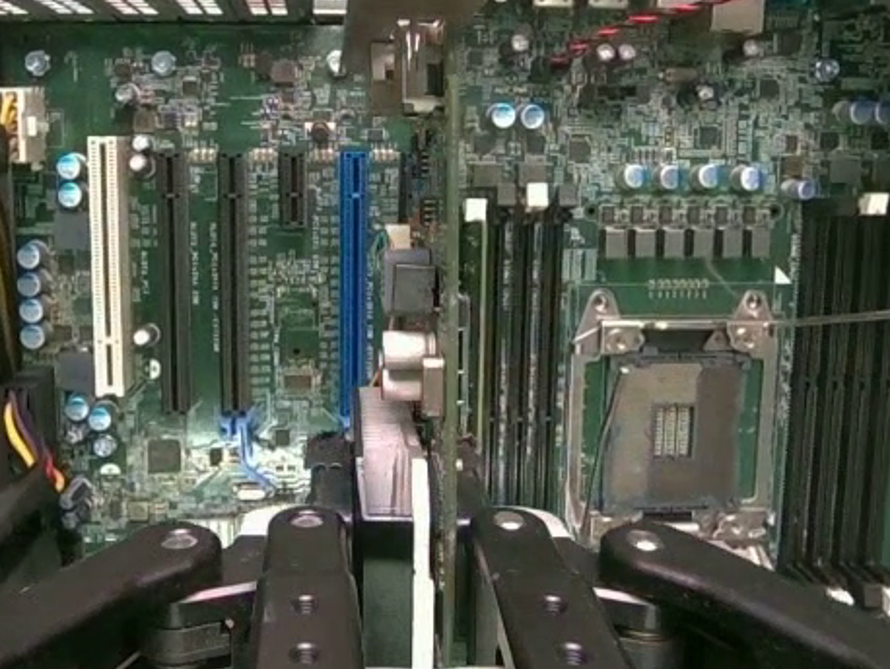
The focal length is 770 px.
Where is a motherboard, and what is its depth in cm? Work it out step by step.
Location: (236, 214)
Endpoints: (20, 269), (803, 259)
Size in pixels = sqrt((803 - 20)^2 + (269 - 259)^2) = 783 px
Actual size: about 27.4 cm
Distance from the camera = focal length * actual size / size in pixels = 770 * 27.4 / 783 = 26.9 cm
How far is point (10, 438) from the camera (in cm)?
23.5
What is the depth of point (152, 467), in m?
0.269
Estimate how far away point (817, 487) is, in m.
0.277
